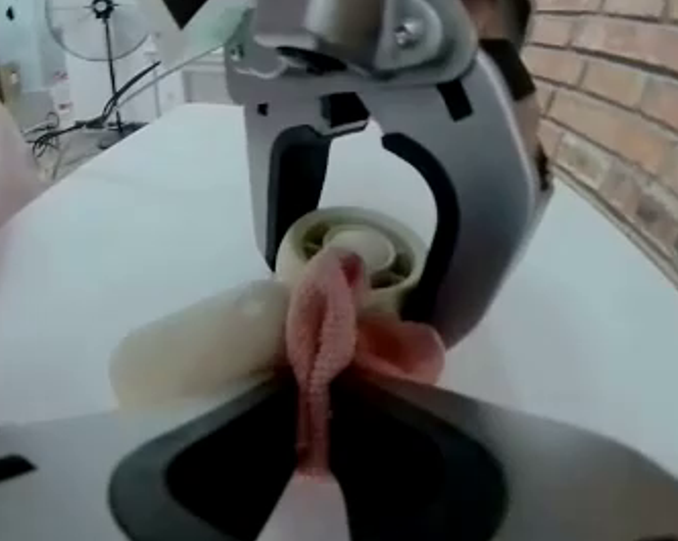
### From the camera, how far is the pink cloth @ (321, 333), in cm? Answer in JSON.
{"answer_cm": 9.0}

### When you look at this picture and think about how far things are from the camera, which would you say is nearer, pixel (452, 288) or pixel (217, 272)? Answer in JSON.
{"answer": "pixel (452, 288)"}

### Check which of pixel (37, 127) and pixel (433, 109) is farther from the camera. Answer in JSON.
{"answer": "pixel (37, 127)"}

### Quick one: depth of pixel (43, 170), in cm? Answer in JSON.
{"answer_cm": 157.4}

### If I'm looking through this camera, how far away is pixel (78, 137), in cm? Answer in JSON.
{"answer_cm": 195.1}

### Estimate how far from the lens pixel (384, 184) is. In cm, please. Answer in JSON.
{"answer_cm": 29.1}

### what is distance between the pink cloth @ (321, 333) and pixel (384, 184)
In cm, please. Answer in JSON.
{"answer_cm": 23.0}

